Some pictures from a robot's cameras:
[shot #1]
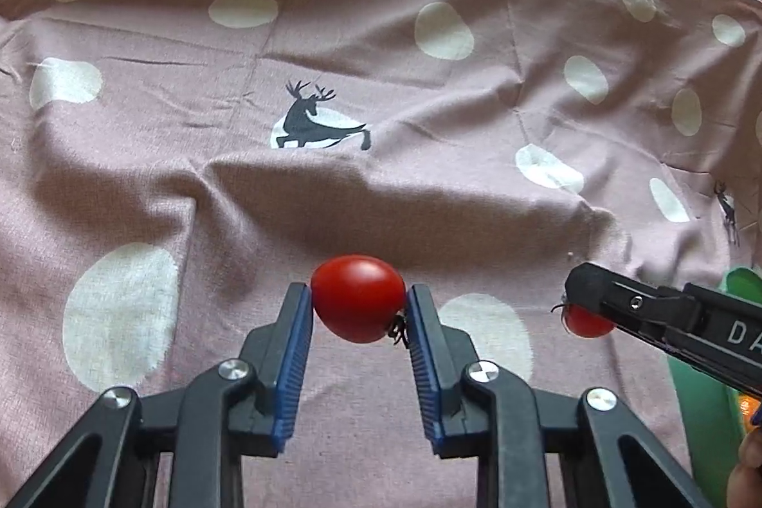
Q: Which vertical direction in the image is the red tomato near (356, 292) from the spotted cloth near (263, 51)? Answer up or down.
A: down
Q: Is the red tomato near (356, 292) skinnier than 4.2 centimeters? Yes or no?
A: yes
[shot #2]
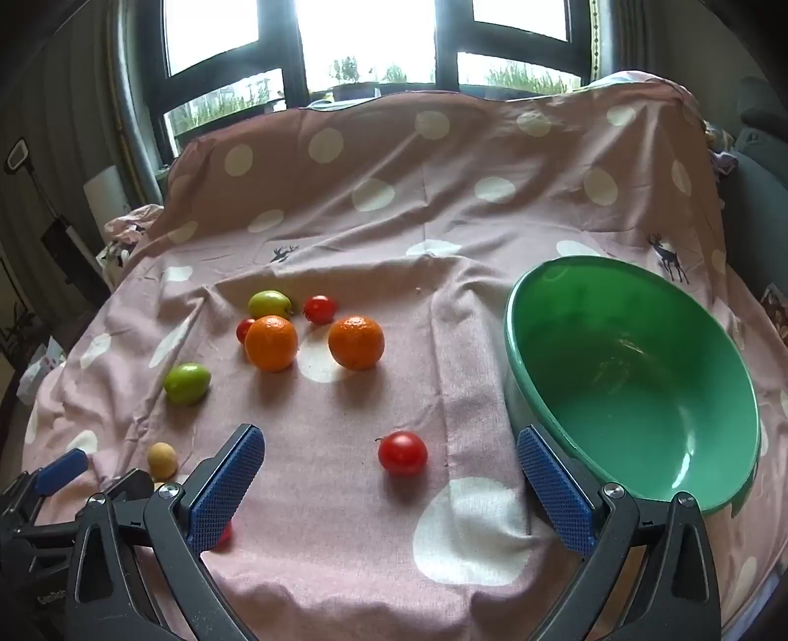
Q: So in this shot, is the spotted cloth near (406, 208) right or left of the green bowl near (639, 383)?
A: left
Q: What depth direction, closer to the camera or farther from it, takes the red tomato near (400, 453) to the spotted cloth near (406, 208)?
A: farther
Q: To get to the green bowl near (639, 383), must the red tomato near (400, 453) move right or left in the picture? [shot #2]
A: right
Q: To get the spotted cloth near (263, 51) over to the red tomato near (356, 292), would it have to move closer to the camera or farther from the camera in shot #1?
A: closer
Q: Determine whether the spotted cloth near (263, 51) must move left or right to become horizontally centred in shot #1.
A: right
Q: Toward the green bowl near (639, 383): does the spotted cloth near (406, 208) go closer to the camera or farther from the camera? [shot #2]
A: closer
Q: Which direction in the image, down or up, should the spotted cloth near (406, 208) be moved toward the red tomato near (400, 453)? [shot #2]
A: down
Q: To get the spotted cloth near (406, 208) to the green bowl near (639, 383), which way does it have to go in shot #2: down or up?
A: down
